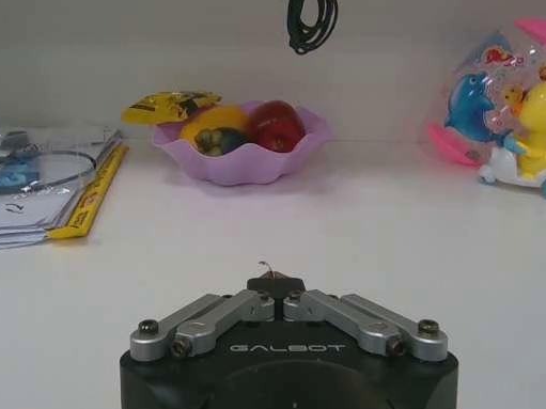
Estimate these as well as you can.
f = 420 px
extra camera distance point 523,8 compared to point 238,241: 0.176m
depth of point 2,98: 0.614m
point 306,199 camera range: 0.445m
